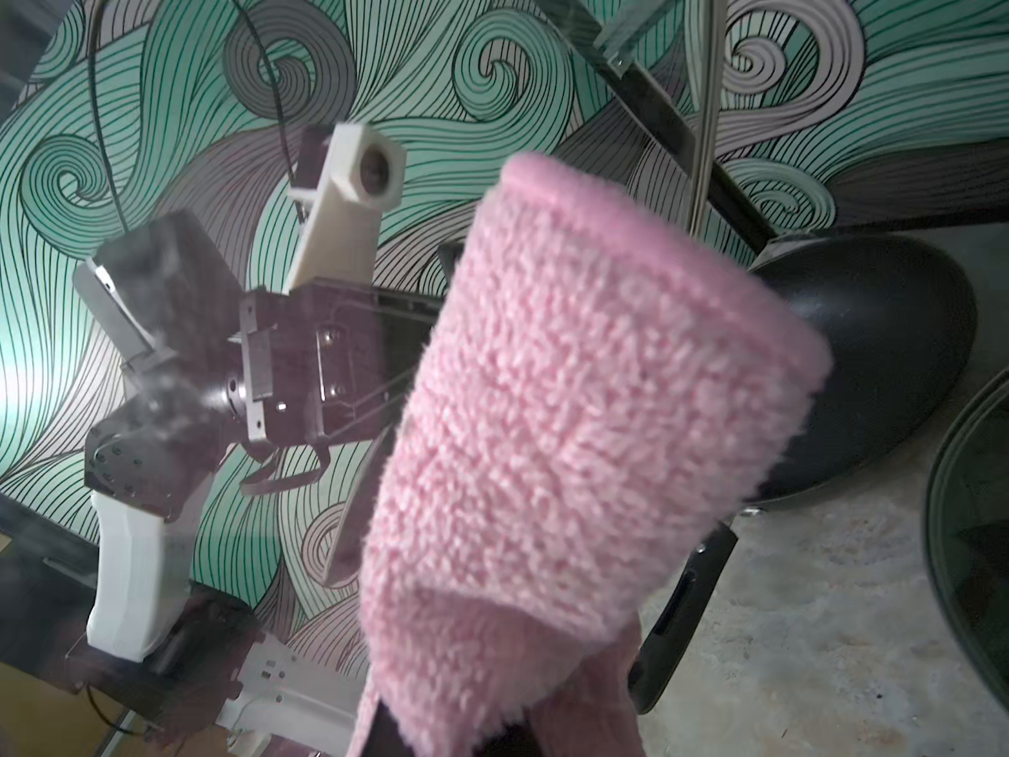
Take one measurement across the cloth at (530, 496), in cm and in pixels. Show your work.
Real size ≈ 4.2 cm
Opposite edges: (395, 446), (688, 555)
Size in pixels = sqrt((688 - 395)^2 + (555 - 446)^2) = 313 px
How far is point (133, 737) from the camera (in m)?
0.35
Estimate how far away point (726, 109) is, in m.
0.59
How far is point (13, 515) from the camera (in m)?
0.64
